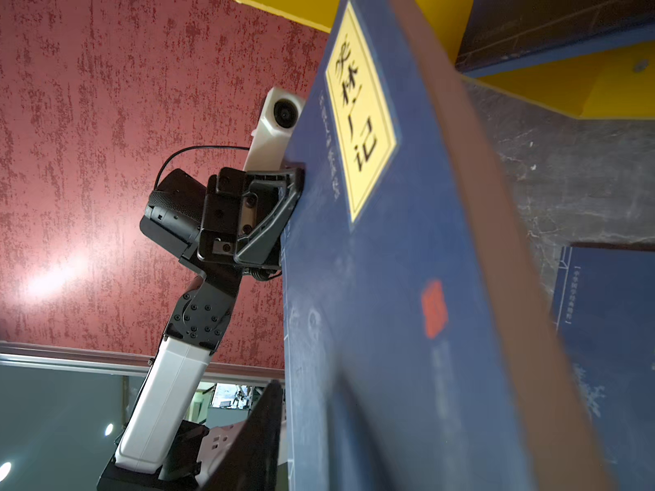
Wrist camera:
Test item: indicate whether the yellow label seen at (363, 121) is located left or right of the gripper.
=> Right
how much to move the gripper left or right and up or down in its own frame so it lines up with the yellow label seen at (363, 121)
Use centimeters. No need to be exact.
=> Right: 1 cm; up: 8 cm
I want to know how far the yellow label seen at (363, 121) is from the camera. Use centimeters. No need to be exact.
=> 9 cm
